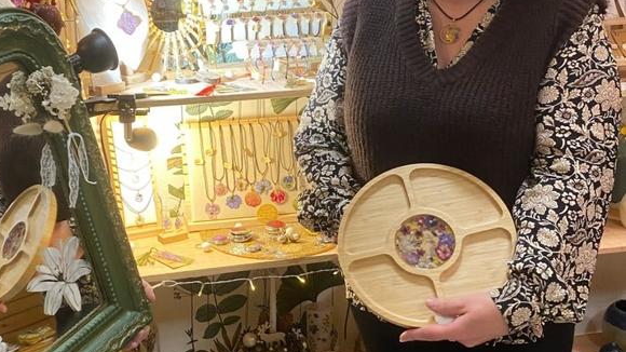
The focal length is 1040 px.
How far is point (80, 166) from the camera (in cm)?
140.1
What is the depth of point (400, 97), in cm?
151.9
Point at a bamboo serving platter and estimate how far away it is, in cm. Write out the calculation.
Position in the image: (422, 240)
Edges: (342, 268), (508, 212)
Apparent size = √((508 − 342)² + (268 − 212)²) = 175 px
Actual size ≈ 25.4 cm
Distance = focal length × actual size / apparent size = 1040 × 25.4 / 175 = 150.9 cm
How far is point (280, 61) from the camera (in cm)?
213.1
